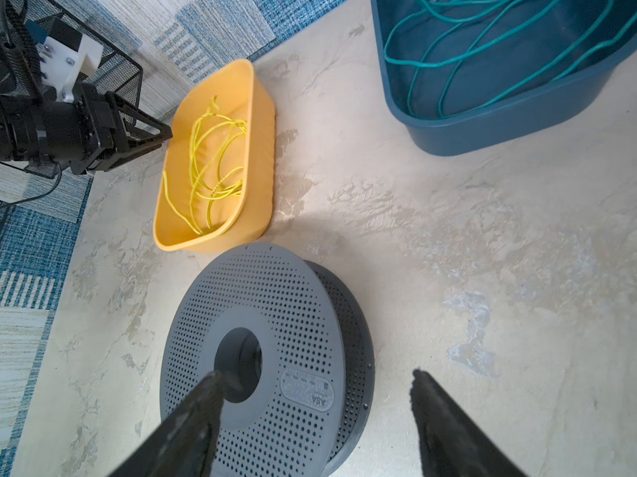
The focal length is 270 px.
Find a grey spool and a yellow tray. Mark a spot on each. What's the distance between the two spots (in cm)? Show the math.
Grey spool: pixel (259, 315), depth ≈ 23.0 cm
Yellow tray: pixel (240, 214), depth ≈ 29.3 cm
Difference across the image ≈ 9.2 cm
Depth difference = 29.3 - 23.0 = 6.3 cm
Straight-line distance = √(difference across the image² + depth difference²) = √(9.2² + 6.3²) = 11.2 cm
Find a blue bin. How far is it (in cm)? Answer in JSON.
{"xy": [544, 102], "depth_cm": 18.3}
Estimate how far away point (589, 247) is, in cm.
19.0
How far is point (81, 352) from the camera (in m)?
0.490
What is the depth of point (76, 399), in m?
0.453
